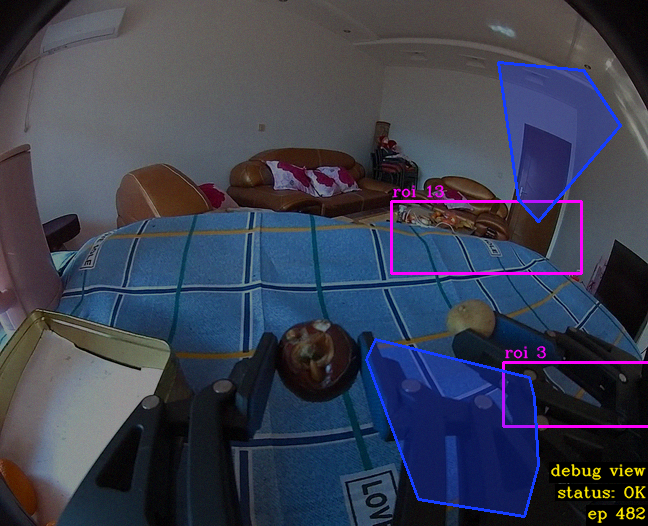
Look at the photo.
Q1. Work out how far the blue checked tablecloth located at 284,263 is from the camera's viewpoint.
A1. 28 centimetres

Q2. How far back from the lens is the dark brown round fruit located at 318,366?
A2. 10 centimetres

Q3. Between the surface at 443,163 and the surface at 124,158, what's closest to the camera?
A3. the surface at 124,158

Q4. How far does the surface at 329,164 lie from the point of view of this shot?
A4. 294 centimetres

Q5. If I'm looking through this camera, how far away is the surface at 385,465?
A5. 12 centimetres

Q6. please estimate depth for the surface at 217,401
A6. 7 centimetres

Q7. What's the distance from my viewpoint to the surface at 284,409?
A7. 16 centimetres

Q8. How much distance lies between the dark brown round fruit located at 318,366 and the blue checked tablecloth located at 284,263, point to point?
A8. 19 centimetres

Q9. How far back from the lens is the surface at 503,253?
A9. 35 centimetres

